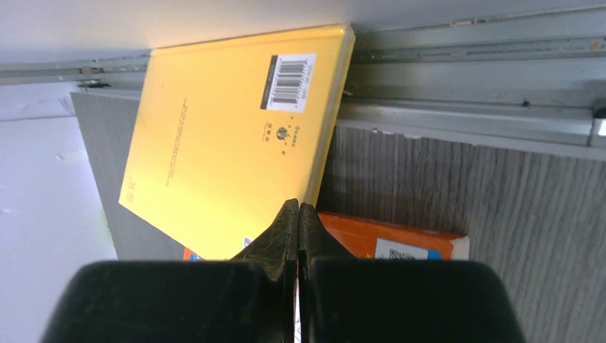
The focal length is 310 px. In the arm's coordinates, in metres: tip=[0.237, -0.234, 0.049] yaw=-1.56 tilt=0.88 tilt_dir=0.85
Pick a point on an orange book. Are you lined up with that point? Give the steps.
Orange book: at (377, 239)
Going straight down, the gripper lands at: (343, 185)
Error right in the image: about 0.036 m
Error up in the image: about -0.009 m
Image right, in the arm's axes = (cos(yaw), sin(yaw)) = (cos(-1.56), sin(-1.56)) = (0.011, -1.000)
Image up, in the arm's axes = (-sin(yaw), cos(yaw)) = (1.000, 0.011)
Move = error right * image right + error up * image up = 0.036 * (0.011, -1.000) + (-0.009) * (1.000, 0.011) = (-0.009, -0.036) m
Target = tip + move = (0.237, -0.234) + (-0.009, -0.036) = (0.228, -0.270) m
Length of the move = sqrt((-0.009)^2 + (-0.036)^2) = 0.037 m
Lined up (within 0.02 m)? 0.037 >= 0.02, so no
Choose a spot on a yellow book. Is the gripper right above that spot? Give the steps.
Yellow book: at (241, 98)
Going straight down, the gripper lands at: (343, 185)
Error right in the image: about -0.068 m
Error up in the image: about 0.045 m
Image right, in the arm's axes = (cos(yaw), sin(yaw)) = (cos(-1.56), sin(-1.56)) = (0.011, -1.000)
Image up, in the arm's axes = (-sin(yaw), cos(yaw)) = (1.000, 0.011)
Move = error right * image right + error up * image up = -0.068 * (0.011, -1.000) + 0.045 * (1.000, 0.011) = (0.044, 0.068) m
Target = tip + move = (0.237, -0.234) + (0.044, 0.068) = (0.281, -0.166) m
Length of the move = sqrt(0.044^2 + 0.068^2) = 0.081 m
Lined up (within 0.02 m)? 0.081 >= 0.02, so no
